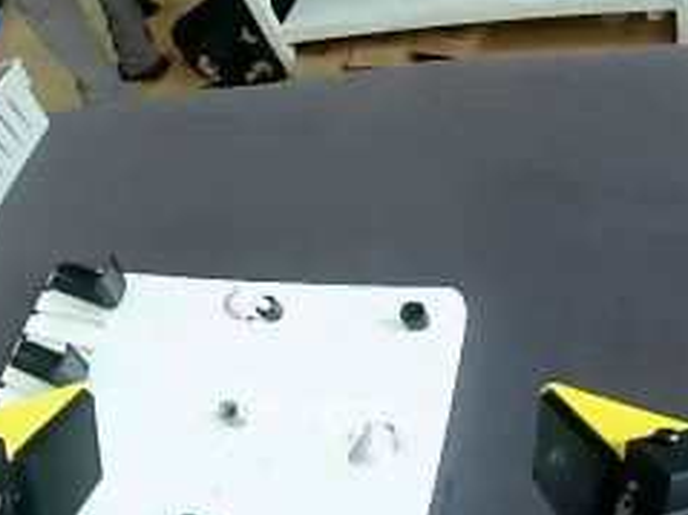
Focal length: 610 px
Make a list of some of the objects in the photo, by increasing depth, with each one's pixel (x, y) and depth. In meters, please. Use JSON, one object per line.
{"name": "black plastic part", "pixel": [30, 358], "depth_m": 0.336}
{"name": "black plastic part", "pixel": [105, 286], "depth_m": 0.355}

